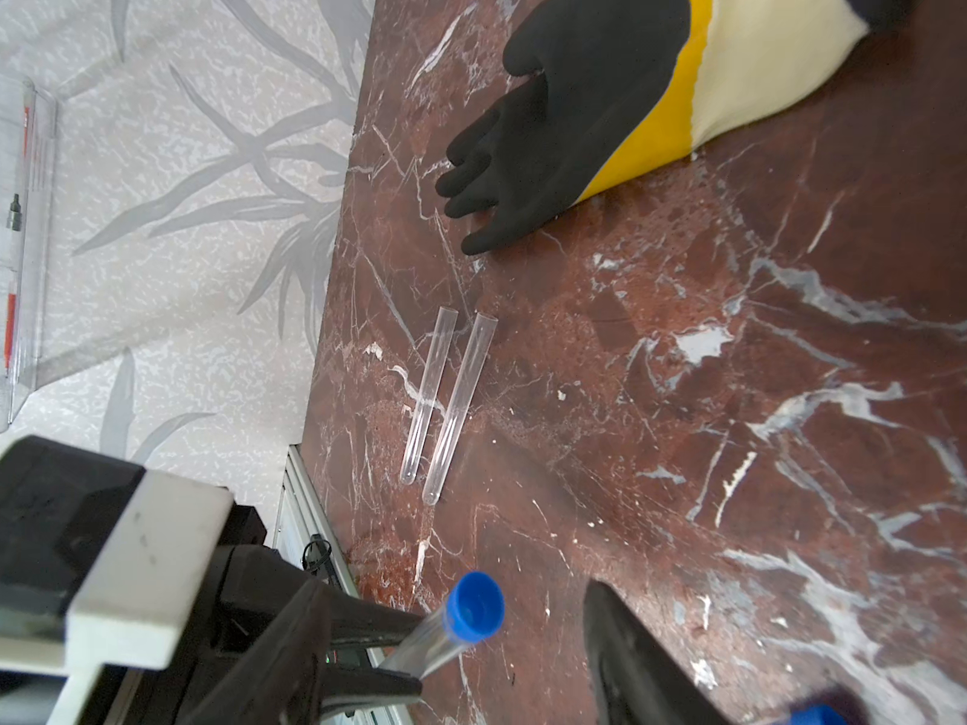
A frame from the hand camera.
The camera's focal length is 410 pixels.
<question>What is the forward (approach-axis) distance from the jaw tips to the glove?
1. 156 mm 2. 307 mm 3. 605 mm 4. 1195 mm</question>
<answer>1</answer>
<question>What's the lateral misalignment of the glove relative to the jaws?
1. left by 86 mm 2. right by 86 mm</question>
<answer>2</answer>
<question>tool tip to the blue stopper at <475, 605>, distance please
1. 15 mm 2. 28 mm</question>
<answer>2</answer>
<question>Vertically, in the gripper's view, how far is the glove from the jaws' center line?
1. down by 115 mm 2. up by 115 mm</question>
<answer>2</answer>
